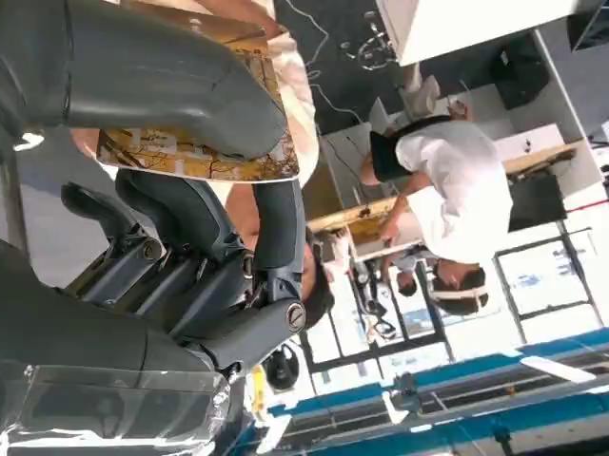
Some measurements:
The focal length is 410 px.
The spot at <489, 182> has a depth from the camera of 6ft.
The spot at <481, 226> has a depth from the camera of 6ft.
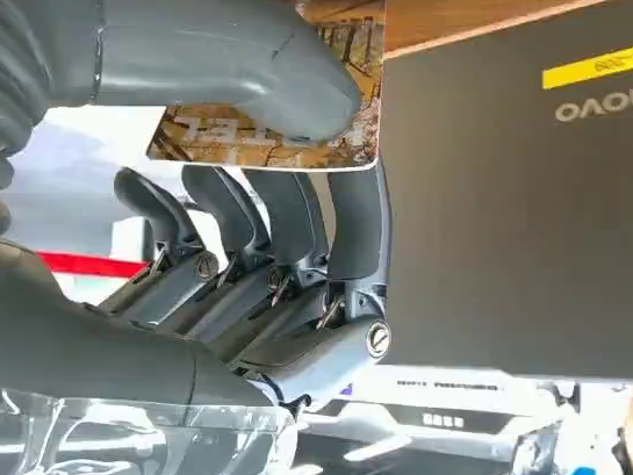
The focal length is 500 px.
The spot at <80, 267> has a depth from the camera of 4ft.
